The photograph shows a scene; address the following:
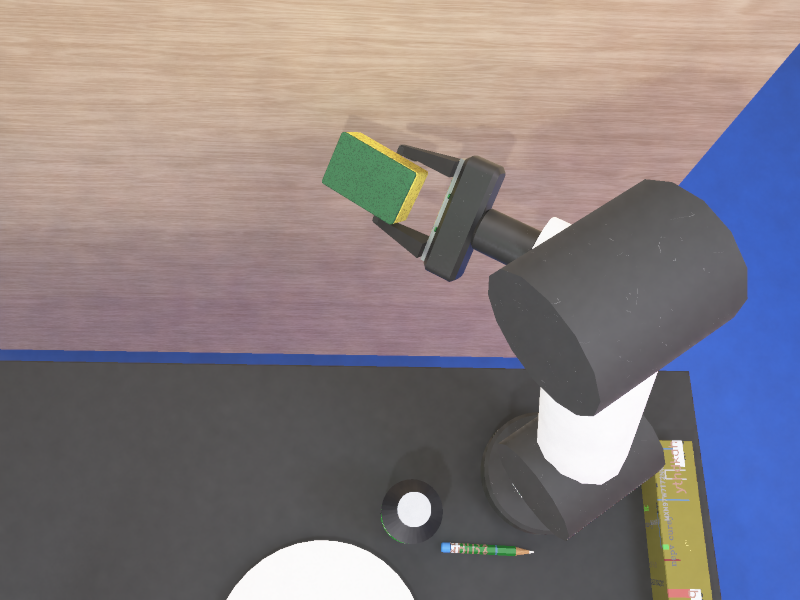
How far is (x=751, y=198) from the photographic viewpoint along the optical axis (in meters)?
1.836

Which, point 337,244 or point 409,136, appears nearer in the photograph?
point 409,136

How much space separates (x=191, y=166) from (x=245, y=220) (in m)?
0.151

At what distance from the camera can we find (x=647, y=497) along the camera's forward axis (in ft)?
2.371

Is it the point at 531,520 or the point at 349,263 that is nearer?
the point at 531,520

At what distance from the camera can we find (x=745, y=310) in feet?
5.650

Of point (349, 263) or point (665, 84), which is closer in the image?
point (665, 84)

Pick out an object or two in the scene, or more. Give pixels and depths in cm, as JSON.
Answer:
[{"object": "sponge", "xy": [374, 177], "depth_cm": 63.5}, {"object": "bottle", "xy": [411, 511], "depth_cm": 59.1}]

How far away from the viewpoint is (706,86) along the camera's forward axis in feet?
2.182

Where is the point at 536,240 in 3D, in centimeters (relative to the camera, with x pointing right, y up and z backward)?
(12.1, 5.3, -59.0)

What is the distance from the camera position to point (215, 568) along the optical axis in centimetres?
69.8

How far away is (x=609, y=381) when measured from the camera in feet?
1.116

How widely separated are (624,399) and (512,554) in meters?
0.358

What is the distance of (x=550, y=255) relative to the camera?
35.5cm

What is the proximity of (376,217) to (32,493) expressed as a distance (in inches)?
18.85

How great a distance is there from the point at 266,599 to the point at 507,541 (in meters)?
0.260

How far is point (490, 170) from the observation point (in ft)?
1.942

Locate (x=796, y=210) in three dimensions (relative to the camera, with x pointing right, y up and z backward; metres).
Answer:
(1.093, 0.247, -1.827)
